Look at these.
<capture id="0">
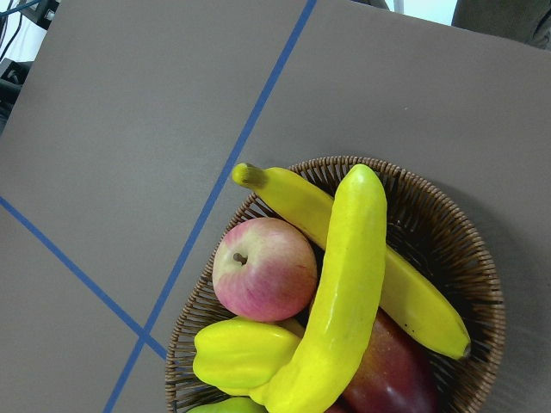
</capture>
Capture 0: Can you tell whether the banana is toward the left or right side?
right
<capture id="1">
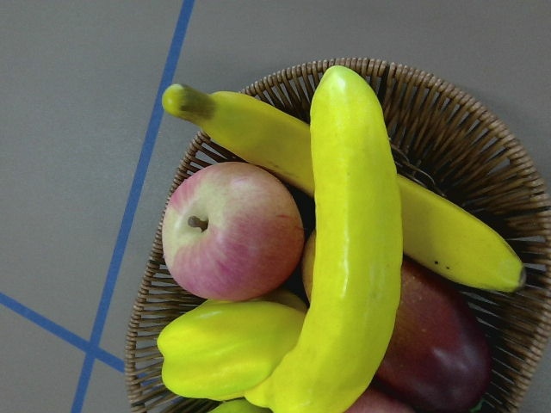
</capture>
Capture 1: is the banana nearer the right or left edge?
right
